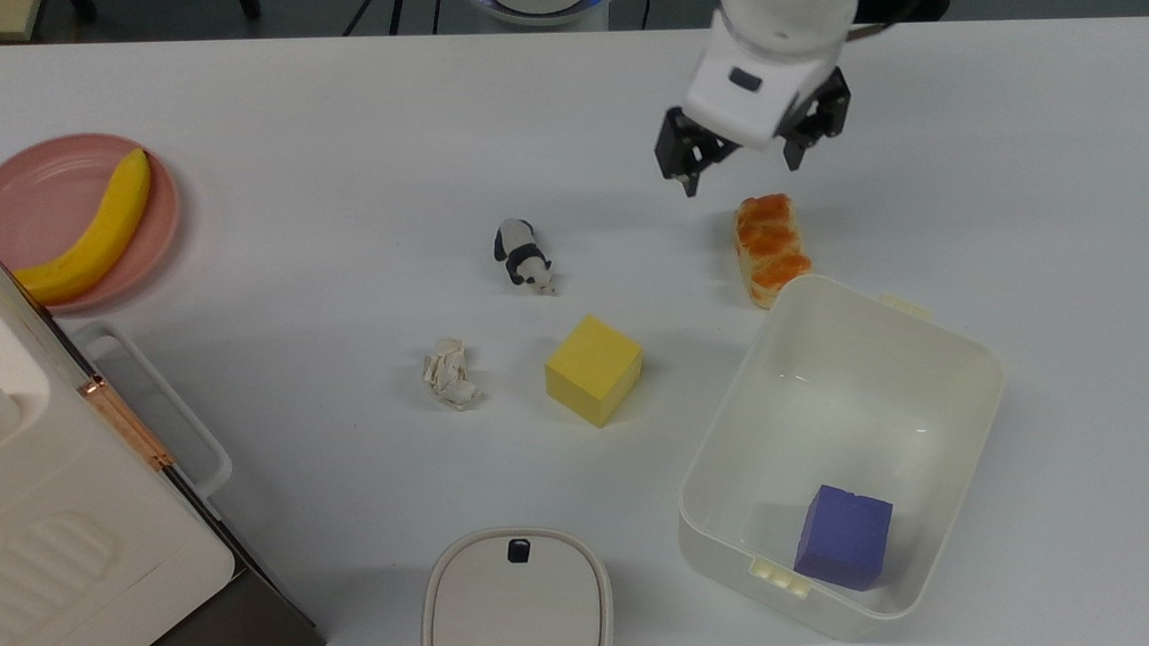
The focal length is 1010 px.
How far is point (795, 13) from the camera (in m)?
0.61
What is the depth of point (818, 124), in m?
0.82
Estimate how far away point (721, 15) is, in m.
0.67
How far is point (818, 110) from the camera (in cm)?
82.2
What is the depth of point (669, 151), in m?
0.79
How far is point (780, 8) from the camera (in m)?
0.61
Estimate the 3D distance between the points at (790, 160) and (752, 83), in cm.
21.8
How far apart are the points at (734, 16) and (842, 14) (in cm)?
6.8
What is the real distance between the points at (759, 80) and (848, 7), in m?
0.07
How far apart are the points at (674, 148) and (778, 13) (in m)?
0.17
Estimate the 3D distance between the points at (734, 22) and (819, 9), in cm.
6.4
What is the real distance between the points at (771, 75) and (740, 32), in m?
0.03
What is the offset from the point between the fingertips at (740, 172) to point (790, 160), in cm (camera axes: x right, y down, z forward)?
4.3, -1.0, 0.0
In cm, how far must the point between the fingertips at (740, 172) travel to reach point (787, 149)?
4.4
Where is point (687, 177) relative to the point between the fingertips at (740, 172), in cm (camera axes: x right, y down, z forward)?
-4.7, 1.2, -3.2
